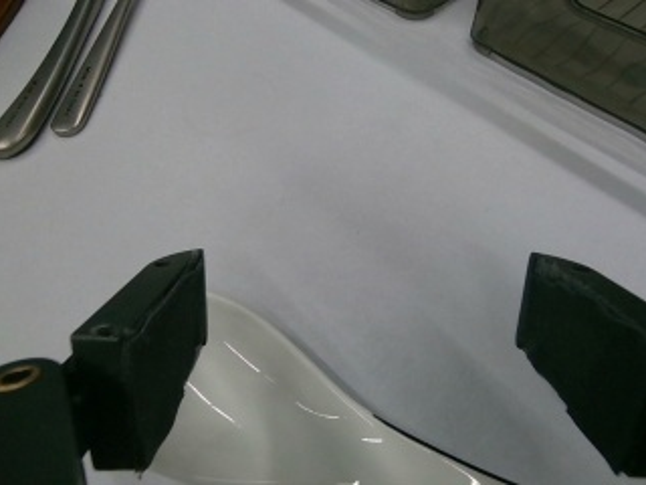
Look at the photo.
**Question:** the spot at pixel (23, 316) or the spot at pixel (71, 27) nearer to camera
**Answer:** The nearer one is the spot at pixel (23, 316).

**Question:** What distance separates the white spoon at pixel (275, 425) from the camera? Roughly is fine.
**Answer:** Depth: 11 cm.

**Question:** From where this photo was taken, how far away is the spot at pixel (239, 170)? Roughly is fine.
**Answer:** 16 cm, roughly.

